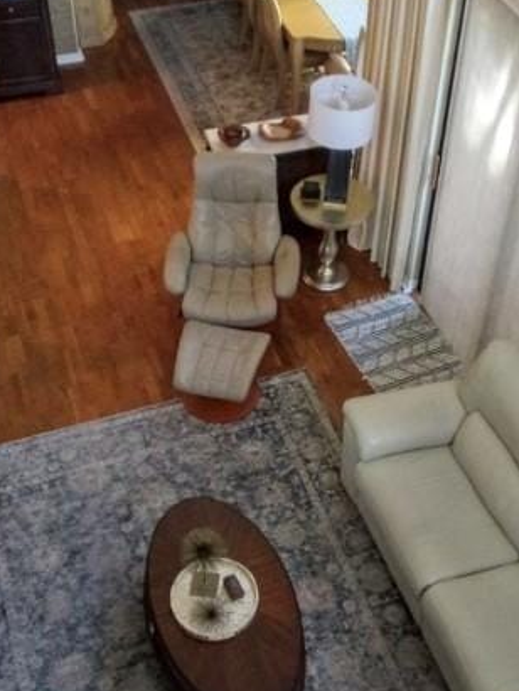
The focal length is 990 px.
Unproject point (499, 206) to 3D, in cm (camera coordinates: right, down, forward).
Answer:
(124, -72, 511)

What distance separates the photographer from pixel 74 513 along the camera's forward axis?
5.12 meters

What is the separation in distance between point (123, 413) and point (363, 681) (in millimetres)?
2012

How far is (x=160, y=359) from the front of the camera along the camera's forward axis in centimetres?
592

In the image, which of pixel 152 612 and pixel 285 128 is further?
pixel 285 128

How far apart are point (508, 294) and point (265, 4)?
389 cm

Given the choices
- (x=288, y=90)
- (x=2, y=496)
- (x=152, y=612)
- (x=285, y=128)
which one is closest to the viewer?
(x=152, y=612)

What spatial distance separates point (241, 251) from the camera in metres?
6.06

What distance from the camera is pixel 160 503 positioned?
5.17 m

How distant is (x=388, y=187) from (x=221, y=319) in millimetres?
1388

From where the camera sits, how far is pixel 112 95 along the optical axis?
8217 mm

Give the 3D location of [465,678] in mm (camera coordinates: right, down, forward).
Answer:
(851, 1370, 4099)

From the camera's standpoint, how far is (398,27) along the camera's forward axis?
18.2 feet

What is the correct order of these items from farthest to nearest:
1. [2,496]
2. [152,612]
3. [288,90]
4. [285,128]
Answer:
[288,90]
[285,128]
[2,496]
[152,612]

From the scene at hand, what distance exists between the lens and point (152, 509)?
16.9ft

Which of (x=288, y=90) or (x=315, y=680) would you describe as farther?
(x=288, y=90)

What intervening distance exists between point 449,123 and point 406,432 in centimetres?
181

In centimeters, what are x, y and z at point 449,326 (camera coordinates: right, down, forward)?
(115, -12, 598)

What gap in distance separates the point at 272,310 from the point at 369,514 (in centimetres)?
145

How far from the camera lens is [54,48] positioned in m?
8.23

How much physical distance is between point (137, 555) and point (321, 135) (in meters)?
2.53

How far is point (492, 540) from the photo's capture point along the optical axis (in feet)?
14.9

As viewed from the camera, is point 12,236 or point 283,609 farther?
point 12,236
